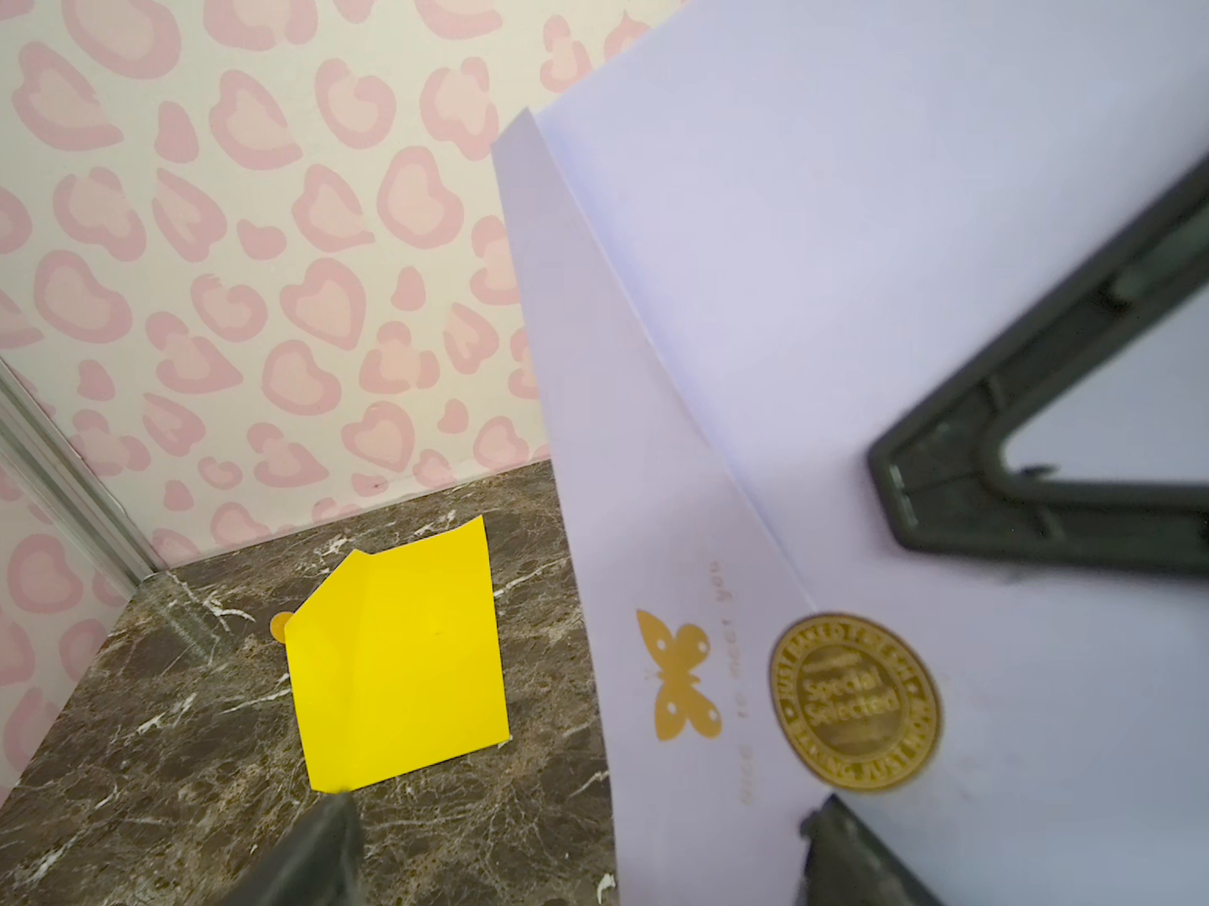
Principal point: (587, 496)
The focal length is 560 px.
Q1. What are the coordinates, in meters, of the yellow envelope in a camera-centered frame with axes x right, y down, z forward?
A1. -0.137, 0.104, 0.428

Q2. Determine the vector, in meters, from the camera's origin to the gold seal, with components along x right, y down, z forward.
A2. 0.042, 0.034, 0.081

